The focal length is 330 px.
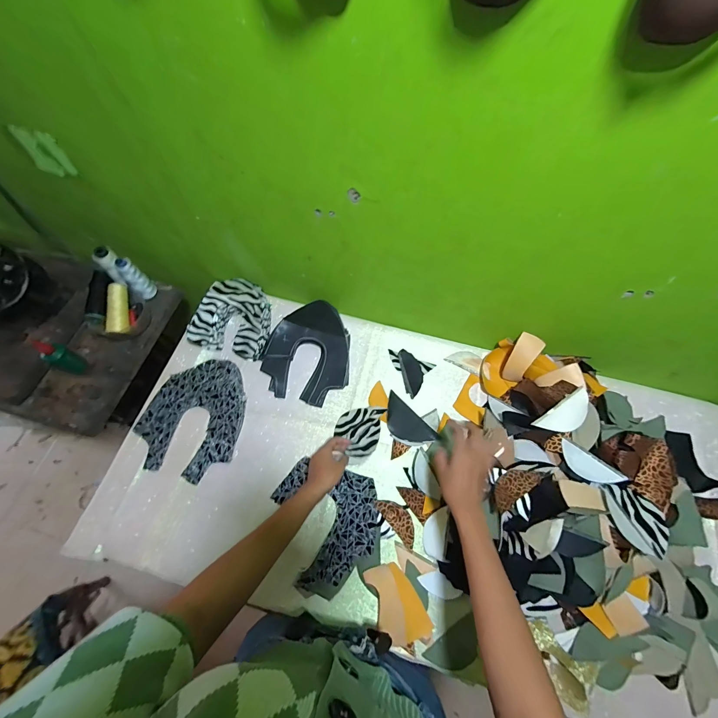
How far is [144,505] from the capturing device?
60.4 centimetres

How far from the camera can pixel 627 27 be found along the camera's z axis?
0.268 metres

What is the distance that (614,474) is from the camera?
1.807 ft

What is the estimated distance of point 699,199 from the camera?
0.372 metres

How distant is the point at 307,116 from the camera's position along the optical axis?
0.416 m

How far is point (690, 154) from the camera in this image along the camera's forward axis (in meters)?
0.332

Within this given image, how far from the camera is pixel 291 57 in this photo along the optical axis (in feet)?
1.170

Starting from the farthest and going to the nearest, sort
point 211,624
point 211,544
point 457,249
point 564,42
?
point 211,544, point 457,249, point 211,624, point 564,42

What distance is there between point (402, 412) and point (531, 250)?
14.85 inches

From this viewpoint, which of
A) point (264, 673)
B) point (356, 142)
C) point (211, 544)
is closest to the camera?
point (264, 673)

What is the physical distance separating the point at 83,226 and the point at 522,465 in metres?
1.156

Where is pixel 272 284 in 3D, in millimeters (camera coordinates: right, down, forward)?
(-209, -182, 791)

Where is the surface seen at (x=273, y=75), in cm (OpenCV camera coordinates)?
(-10.0, -33.0, 37.9)

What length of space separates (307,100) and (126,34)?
0.219 metres

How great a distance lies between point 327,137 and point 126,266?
55.4 cm

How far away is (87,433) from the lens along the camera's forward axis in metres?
0.685

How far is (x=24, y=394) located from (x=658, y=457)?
1.202 meters

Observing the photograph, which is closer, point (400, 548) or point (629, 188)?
point (629, 188)

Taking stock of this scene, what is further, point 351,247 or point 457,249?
point 351,247

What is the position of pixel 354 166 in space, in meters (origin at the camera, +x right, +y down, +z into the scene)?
(-0.006, -0.269, 0.455)

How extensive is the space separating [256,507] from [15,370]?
1.831 ft

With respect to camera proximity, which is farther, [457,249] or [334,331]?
[334,331]

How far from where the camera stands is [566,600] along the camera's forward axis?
57.0 cm
